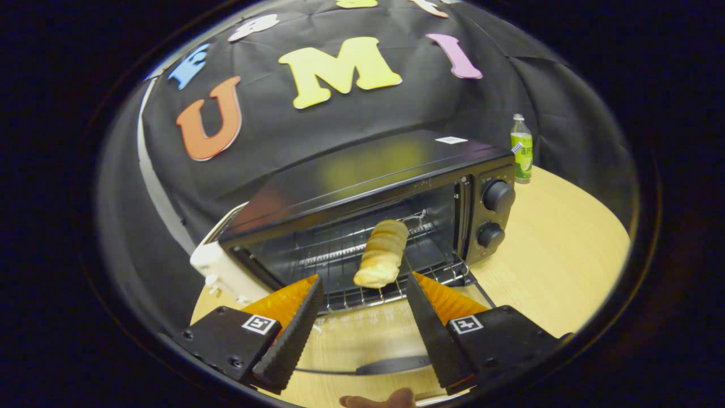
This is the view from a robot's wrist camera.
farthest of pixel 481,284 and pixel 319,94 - pixel 319,94
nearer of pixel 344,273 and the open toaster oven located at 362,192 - the open toaster oven located at 362,192
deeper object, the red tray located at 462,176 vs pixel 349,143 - no red tray in this image
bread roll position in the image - 383,253
